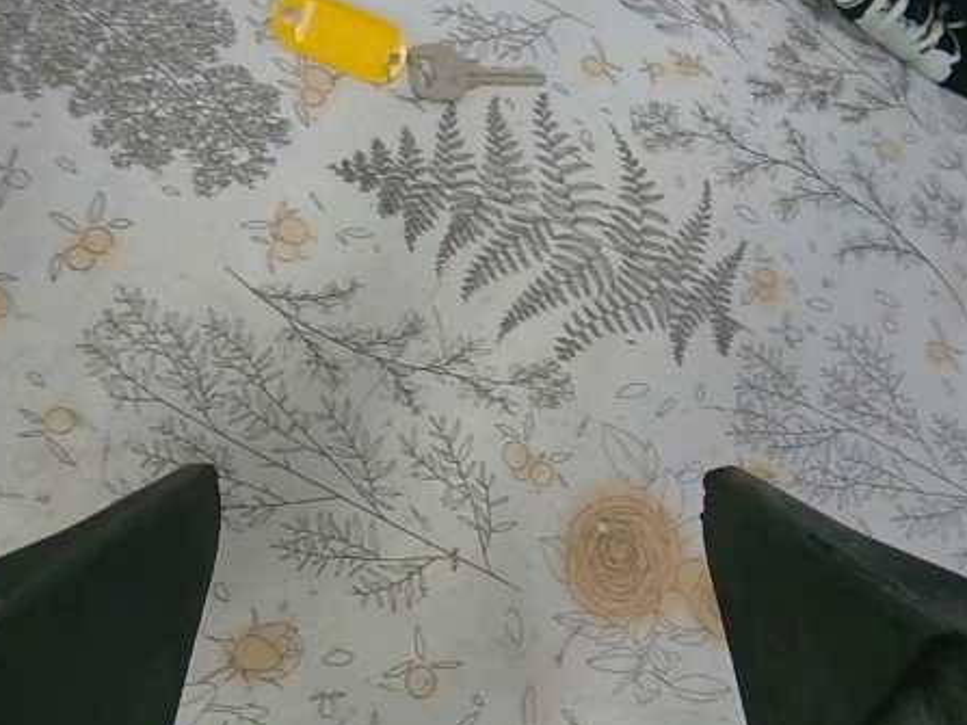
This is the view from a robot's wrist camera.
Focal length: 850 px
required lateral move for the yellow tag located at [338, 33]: Left
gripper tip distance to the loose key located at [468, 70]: 0.211 m
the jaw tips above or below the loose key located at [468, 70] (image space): Below
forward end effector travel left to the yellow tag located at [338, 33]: 0.200 m
